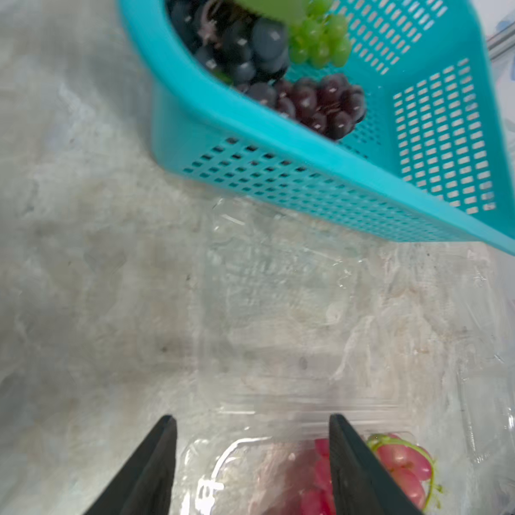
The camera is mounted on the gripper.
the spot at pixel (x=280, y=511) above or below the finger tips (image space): Below.
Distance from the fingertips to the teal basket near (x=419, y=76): 41 centimetres.
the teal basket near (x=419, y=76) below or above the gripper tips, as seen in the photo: Above.
